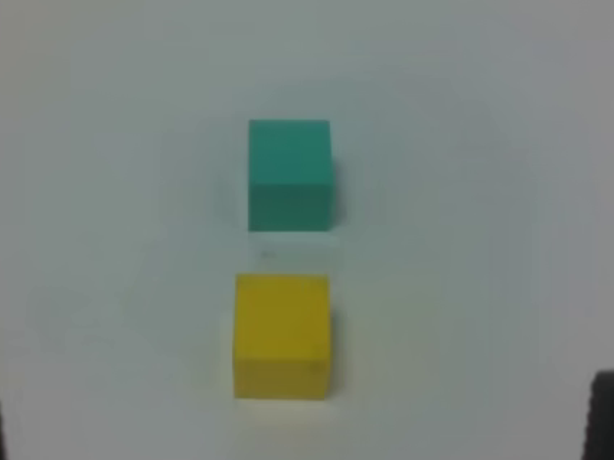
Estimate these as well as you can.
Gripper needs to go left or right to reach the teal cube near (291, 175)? right
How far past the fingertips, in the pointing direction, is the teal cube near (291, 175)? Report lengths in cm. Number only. 28.5
